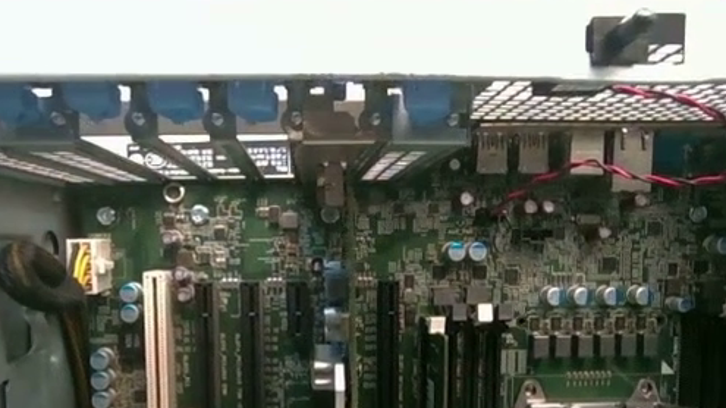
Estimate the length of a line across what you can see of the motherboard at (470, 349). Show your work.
Physical size ≈ 27.3 cm
Edge pixels: (92, 347), (680, 351)
Size in the image = √((680 − 92)² + (351 − 347)²) = 588 px
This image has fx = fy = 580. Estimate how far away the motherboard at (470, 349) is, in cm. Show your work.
Depth = focal length × physical size ÷ size in the image = 580 × 27.3 ÷ 588 = 26.9 cm
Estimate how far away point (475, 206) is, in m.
0.261
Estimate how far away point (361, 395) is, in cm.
26.6
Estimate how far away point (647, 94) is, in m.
0.150
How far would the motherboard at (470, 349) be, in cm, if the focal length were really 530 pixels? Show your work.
Depth = focal length × physical size ÷ size in the image = 530 × 27.3 ÷ 588 = 24.6 cm
